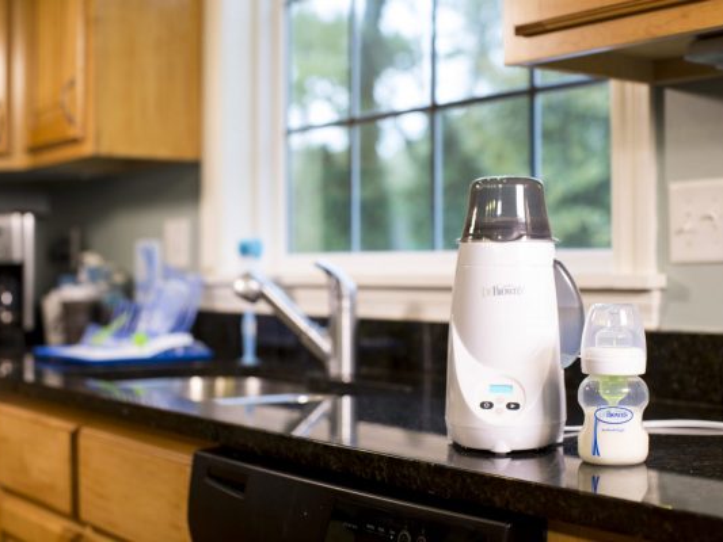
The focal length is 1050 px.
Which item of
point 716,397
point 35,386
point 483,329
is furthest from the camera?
point 35,386

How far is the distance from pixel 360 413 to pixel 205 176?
126 centimetres

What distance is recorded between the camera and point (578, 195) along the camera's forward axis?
2.19 meters

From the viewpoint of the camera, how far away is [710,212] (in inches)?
59.3

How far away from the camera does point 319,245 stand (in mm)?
2520

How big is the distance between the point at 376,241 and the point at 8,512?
0.96 m

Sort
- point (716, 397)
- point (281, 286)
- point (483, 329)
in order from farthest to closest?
point (281, 286) → point (716, 397) → point (483, 329)

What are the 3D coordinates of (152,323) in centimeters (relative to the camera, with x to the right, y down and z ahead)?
(-49, 12, 247)

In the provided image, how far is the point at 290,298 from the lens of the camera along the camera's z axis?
235cm

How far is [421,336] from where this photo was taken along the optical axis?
198 cm

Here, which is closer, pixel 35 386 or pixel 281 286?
pixel 35 386

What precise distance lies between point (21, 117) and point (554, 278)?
2.07m

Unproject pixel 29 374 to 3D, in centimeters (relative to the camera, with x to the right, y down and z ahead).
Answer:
(-65, 20, 206)

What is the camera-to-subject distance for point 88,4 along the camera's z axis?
2526mm

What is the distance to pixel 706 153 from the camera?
1.52 m

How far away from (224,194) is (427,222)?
1.86 ft

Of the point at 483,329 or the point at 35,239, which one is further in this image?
the point at 35,239

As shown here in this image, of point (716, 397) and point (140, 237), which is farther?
point (140, 237)

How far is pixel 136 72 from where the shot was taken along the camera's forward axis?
2.57 m

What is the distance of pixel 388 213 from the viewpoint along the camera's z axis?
242cm

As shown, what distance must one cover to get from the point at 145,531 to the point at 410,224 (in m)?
0.98

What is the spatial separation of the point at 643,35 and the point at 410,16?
44.7 inches

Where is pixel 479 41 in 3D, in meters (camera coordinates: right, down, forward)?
(0.24, -0.46, 2.11)
